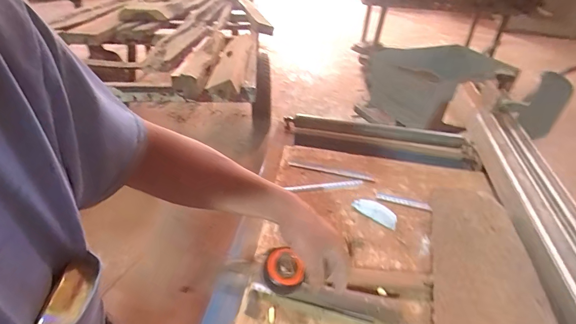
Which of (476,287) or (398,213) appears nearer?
(476,287)

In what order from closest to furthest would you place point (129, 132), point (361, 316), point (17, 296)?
1. point (17, 296)
2. point (129, 132)
3. point (361, 316)

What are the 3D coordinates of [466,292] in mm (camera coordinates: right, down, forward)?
(248, 180, 477)

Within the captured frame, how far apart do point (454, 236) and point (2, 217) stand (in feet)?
1.954

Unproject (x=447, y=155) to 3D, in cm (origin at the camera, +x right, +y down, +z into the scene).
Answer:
(42.0, -1.8, 90.8)

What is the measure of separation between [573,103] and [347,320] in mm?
2514

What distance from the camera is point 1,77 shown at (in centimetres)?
20.5

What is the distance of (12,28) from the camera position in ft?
0.708

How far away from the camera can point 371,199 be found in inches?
28.26

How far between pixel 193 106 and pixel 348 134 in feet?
1.900

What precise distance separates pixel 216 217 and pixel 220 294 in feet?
3.380

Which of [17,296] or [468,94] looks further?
[468,94]

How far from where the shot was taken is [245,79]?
1.221m

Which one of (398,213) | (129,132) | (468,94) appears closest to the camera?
(129,132)

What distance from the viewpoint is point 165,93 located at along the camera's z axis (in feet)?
3.895

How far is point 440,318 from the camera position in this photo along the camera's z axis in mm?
463

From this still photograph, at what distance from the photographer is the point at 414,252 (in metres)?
0.618

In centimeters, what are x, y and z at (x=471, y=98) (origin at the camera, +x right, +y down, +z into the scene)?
(53.8, -18.5, 100.9)

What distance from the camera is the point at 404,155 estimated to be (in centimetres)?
91.7

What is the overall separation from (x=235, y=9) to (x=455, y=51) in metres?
1.371

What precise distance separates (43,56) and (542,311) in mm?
619

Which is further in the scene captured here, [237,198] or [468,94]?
[468,94]

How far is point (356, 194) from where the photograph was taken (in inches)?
28.83
